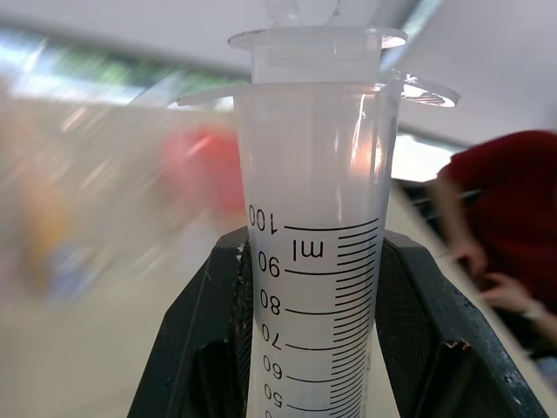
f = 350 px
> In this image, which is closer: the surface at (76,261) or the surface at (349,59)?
the surface at (349,59)
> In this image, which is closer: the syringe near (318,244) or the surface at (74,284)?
the syringe near (318,244)
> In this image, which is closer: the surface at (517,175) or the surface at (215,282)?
the surface at (215,282)
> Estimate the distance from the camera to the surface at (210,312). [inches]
approx. 2.5 inches
